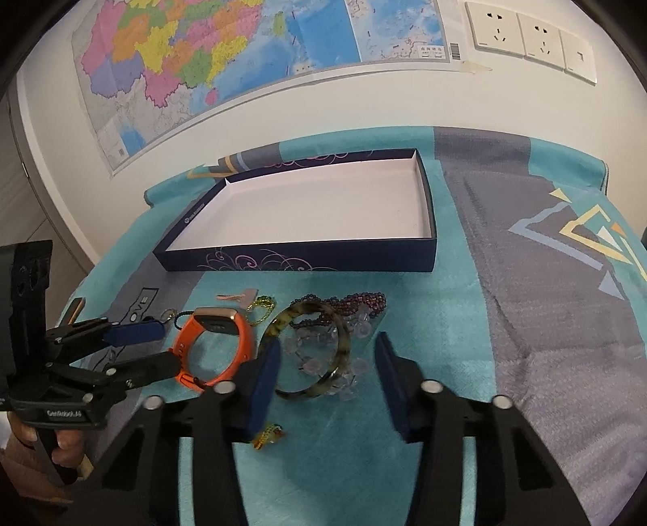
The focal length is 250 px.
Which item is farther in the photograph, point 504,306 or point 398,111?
point 398,111

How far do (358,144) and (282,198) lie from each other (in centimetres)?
15.5

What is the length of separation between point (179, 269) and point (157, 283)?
40 millimetres

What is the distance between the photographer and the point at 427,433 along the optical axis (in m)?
0.061

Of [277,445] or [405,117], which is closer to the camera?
[277,445]

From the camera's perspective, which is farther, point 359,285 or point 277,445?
point 359,285

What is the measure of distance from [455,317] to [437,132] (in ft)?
0.987

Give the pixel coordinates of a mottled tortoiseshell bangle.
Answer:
[340,356]

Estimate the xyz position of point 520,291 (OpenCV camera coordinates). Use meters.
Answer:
(0.139, 0.009, 0.137)

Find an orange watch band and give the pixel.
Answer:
(239, 344)

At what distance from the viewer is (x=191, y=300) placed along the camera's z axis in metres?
0.215

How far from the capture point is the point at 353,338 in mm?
151

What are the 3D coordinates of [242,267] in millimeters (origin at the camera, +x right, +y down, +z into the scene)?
(-77, -11, 220)

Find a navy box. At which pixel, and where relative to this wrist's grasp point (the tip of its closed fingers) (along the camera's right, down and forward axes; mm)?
(300,259), offset (-21, -52, 65)

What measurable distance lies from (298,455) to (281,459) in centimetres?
1.0

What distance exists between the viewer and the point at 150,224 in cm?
41.2

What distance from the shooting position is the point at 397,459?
0.095m

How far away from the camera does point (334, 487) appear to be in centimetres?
9.2

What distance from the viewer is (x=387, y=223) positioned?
22.2 cm

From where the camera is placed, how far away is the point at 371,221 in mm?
229
